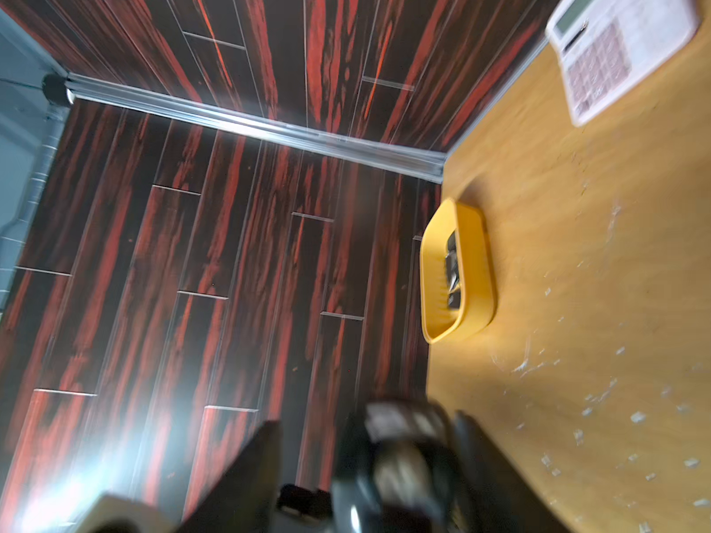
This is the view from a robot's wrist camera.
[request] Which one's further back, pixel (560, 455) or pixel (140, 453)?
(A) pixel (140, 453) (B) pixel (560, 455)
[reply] (A)
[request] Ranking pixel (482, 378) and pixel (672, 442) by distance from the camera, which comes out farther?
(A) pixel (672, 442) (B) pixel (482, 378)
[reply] (B)
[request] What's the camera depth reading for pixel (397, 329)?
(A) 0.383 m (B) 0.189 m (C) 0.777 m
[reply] (C)
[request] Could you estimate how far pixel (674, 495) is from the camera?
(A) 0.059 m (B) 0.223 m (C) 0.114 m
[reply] (B)
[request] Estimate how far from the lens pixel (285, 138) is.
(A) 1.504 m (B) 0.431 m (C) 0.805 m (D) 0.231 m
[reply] (C)
